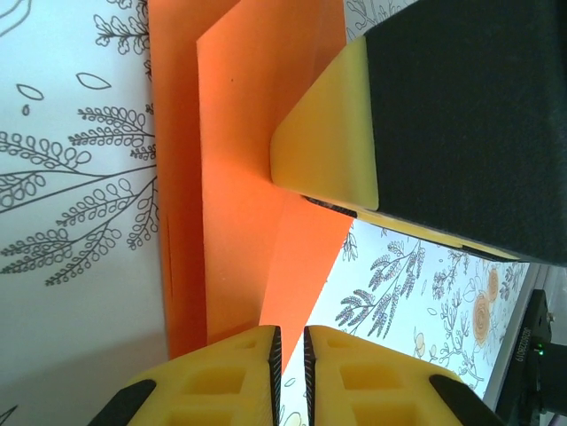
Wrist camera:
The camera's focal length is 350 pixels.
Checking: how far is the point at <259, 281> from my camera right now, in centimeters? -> about 10.3 centimeters
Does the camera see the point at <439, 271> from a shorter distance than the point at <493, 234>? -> no
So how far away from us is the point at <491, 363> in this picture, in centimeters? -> about 27.8 centimeters
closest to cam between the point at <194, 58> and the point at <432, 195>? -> the point at <432, 195>
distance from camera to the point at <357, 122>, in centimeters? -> about 6.6 centimeters
